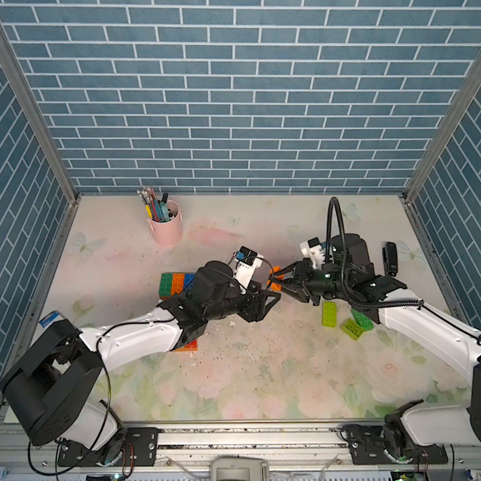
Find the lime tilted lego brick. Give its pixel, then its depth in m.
(350, 327), 0.912 m
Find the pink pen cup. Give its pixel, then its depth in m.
(165, 233), 1.055 m
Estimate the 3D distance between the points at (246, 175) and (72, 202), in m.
0.627
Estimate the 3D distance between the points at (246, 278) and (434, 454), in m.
0.540
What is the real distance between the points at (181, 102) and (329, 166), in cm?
52.5
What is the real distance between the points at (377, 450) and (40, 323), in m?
0.851
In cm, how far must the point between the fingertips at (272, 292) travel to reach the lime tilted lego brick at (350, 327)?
25.6
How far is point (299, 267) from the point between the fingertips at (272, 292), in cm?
9.6
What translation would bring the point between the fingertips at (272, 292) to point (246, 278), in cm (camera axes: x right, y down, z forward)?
-6.3, -4.2, -7.6
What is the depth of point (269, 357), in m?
0.881
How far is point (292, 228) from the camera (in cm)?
115.0
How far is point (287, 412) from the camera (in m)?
0.802
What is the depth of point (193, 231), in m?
1.138
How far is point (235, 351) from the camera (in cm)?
89.2
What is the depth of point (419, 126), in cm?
106.3
